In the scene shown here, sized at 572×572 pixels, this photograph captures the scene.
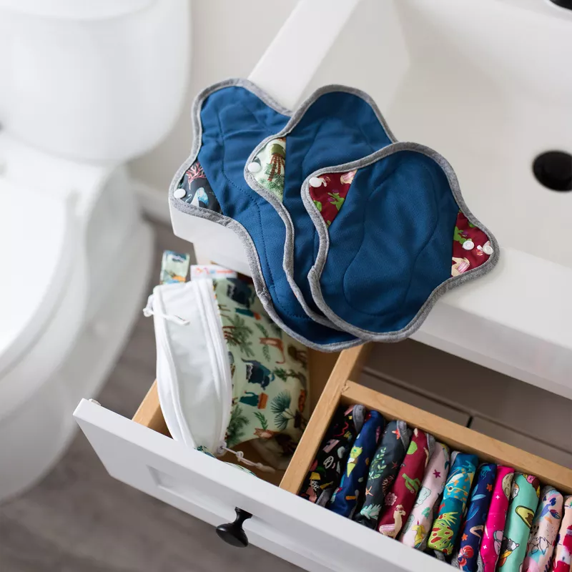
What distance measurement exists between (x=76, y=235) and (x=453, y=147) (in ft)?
1.83

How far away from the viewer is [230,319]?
761 millimetres

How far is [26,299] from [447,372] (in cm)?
61

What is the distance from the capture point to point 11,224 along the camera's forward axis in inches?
36.4

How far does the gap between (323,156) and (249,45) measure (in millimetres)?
409

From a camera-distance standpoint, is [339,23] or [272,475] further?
[272,475]

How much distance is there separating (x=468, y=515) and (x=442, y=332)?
208 mm

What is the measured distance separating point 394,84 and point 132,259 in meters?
0.73

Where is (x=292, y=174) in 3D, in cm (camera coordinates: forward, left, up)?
(60, -1, 11)

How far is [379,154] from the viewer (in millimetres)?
607

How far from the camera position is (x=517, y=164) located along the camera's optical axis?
73 cm

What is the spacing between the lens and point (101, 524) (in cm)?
113

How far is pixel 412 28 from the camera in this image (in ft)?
2.51

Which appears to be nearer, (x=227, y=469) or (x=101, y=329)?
(x=227, y=469)

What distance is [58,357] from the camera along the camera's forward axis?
97 centimetres

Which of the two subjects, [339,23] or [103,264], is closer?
[339,23]

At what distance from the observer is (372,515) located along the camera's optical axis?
2.17 ft

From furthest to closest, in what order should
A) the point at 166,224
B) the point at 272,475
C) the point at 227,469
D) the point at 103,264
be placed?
1. the point at 166,224
2. the point at 103,264
3. the point at 272,475
4. the point at 227,469

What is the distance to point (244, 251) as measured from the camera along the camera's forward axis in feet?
2.02

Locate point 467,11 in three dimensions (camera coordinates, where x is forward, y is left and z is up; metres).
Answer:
(0.72, -0.21, 0.31)

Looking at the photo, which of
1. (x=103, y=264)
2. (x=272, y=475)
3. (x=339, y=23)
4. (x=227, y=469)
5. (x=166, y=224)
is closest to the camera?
(x=227, y=469)

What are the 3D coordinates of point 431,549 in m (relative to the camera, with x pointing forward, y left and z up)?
(0.65, -0.15, -0.27)

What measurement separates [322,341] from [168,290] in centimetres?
23
